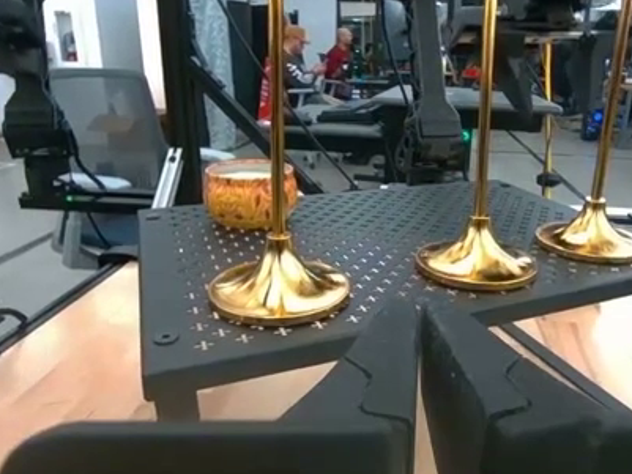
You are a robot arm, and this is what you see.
<question>Compare the surface at (x=385, y=158) with the surface at (x=148, y=266): which one is closer to the camera?</question>
<answer>The surface at (x=148, y=266).</answer>
<question>How far is the surface at (x=328, y=322) beyond the surface at (x=289, y=433) as seen from the camera? Round it.</question>
<answer>Approximately 0.19 m.</answer>
<question>Estimate how far from the lens the surface at (x=323, y=115) is. Round it.</question>
<answer>Approximately 1.37 m.</answer>
<question>The surface at (x=369, y=131) is less than 2 m from camera, true?</question>
<answer>Yep.</answer>
<question>Tell me how far into the scene the surface at (x=456, y=155) sits, measured from the camera. Round it.</question>
<answer>Approximately 0.71 m.</answer>
<question>Based on this photo, what's the distance between the surface at (x=328, y=322) and the surface at (x=148, y=266)? Round it.</question>
<answer>Approximately 0.12 m.</answer>
<question>what is distance between the surface at (x=369, y=131) and the surface at (x=456, y=155)
Round it.</question>
<answer>Approximately 0.57 m.</answer>
